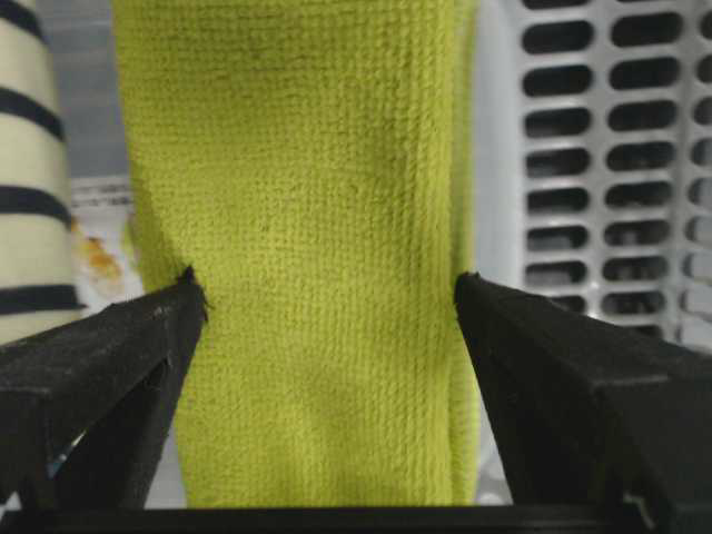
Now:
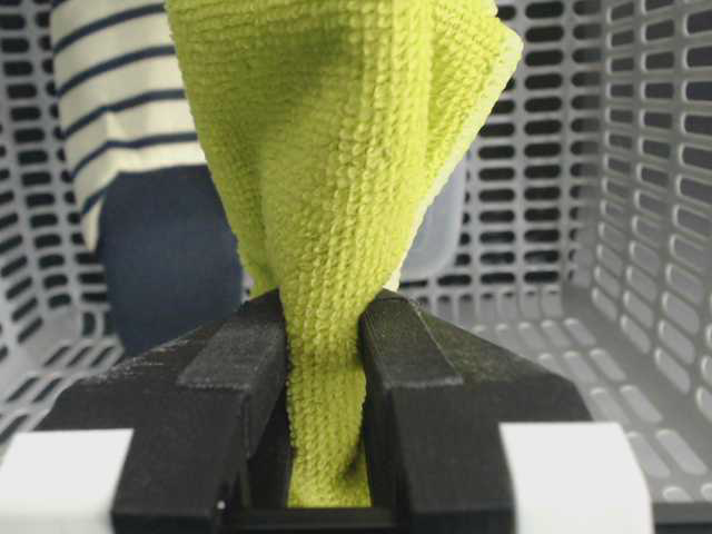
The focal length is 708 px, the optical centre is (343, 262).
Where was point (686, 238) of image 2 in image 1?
out of view
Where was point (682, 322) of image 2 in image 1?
out of view
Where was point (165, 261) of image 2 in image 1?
out of view
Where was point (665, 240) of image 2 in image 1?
out of view
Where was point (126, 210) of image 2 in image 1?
out of view
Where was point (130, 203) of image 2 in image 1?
out of view
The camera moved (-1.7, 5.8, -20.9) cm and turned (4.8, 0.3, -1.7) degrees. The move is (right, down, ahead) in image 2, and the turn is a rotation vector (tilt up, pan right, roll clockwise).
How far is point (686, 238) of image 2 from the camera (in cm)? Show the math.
In image 1: out of view, so can't triangulate
Estimated depth ≈ 28.9 cm
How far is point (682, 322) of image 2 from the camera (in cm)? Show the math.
In image 1: out of view, so can't triangulate
Estimated depth ≈ 30.0 cm
